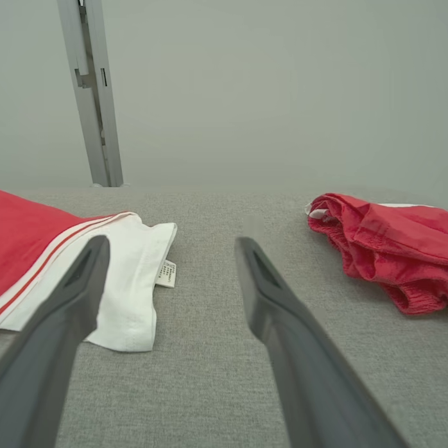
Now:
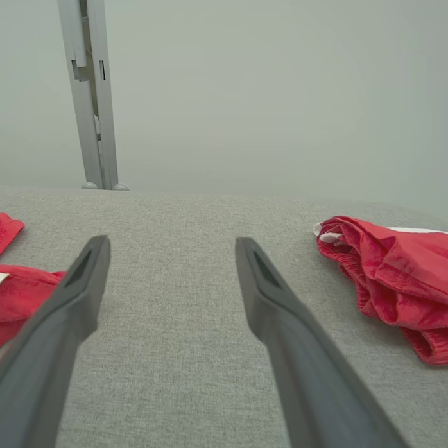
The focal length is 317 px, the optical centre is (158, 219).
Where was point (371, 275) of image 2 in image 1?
[351, 238]
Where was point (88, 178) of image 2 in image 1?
[94, 179]
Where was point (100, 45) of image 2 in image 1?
[101, 54]
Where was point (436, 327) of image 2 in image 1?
[410, 280]
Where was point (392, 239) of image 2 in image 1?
[367, 206]
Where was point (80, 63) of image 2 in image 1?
[83, 71]
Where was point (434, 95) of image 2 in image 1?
[421, 83]
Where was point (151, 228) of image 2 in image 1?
[156, 216]
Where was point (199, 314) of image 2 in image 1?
[202, 284]
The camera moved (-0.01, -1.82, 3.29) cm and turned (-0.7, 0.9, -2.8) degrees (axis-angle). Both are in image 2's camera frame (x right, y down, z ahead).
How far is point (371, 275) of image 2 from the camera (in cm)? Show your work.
Match in image 1: (351, 238)
Lens distortion: small
Corrected for the turn = (351, 238) rotated by (0.7, -0.9, 2.8) degrees = (343, 243)
Disparity in y = 243 - 275 = -32 px
Pixels from centre = 243 - 219 = 24 px
Depth = (focal length × move down - pixels from centre × move ahead) / disparity = (317 × (-1.82) - 24 × 3.29) / (-32) = (-576.94 - 78.96) / (-32) = -655.9 / (-32) = 20.5 cm
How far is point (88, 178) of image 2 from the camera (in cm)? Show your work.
Match in image 1: (94, 179)
Lens distortion: small
Corrected for the turn = (94, 179) rotated by (0.7, -0.9, 2.8) degrees = (91, 172)
Disparity in y = 172 - 178 = -6 px, too small to triangulate
Estimated depth ≈ 75.5 cm
